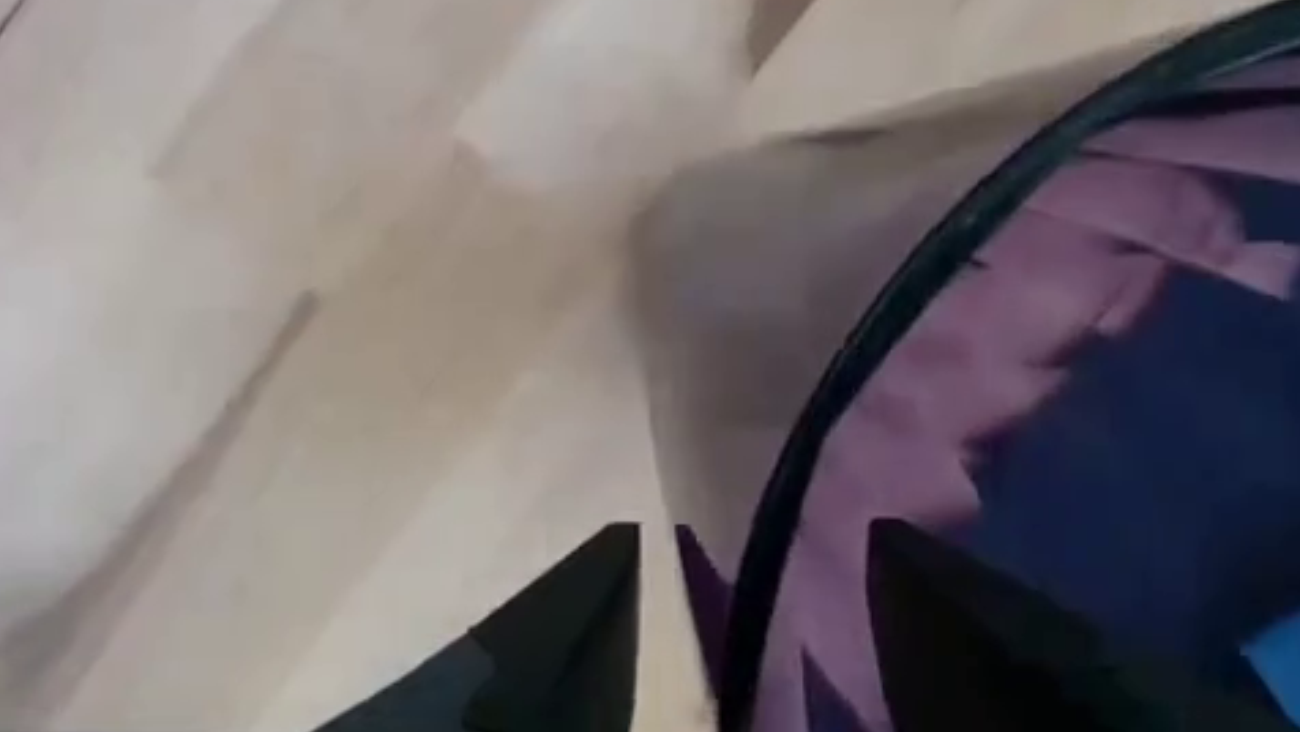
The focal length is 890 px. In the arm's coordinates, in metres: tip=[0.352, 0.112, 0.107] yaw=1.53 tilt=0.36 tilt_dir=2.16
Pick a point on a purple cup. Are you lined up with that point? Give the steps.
Purple cup: at (1110, 432)
Spot straight below the gripper: (592, 432)
Gap right in the image ≈ 0.143 m
Gap up in the image ≈ -0.006 m
Image right, in the arm's axes = (cos(yaw), sin(yaw)) = (cos(1.53), sin(1.53)) = (0.041, 0.999)
Image up, in the arm's axes = (-sin(yaw), cos(yaw)) = (-0.999, 0.041)
Move = gap right × image right + gap up × image up = 0.143 × (0.041, 0.999) + (-0.006) × (-0.999, 0.041) = (0.012, 0.143) m
Target = tip + move = (0.352, 0.112) + (0.012, 0.143) = (0.364, 0.255) m
Distance to move = √(0.012² + 0.143²) = 0.144 m
Lined up (within 0.02 m)? 0.144 ≥ 0.02, so no
